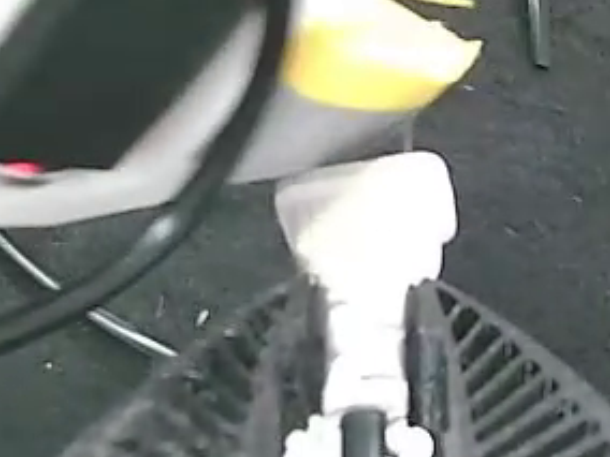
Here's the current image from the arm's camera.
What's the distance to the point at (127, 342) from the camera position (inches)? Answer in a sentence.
From the lens, the point at (127, 342) is about 9.4 inches away.

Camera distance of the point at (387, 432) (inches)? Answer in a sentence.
The range from the camera to the point at (387, 432) is 4.8 inches.

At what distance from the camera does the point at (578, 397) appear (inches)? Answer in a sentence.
Judging by eye, the point at (578, 397) is 3.9 inches from the camera.

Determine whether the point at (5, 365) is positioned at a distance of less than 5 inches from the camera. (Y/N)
N

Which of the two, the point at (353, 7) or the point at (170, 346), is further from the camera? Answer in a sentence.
Of the point at (353, 7) and the point at (170, 346), the camera is farther from the point at (170, 346).

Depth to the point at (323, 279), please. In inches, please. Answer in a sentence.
Measured from the camera, the point at (323, 279) is 5.2 inches away.

